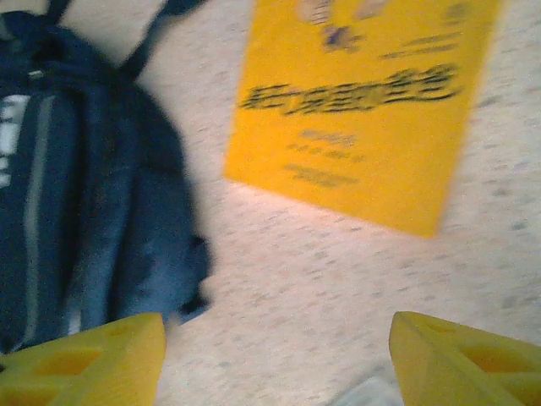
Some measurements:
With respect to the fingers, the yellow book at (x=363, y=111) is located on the right.
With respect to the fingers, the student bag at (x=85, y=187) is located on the left.
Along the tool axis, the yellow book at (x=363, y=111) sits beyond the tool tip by 4.4 inches.
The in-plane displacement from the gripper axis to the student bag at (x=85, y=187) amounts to 5.7 inches left and 1.1 inches down.
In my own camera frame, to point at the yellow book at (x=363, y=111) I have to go up.
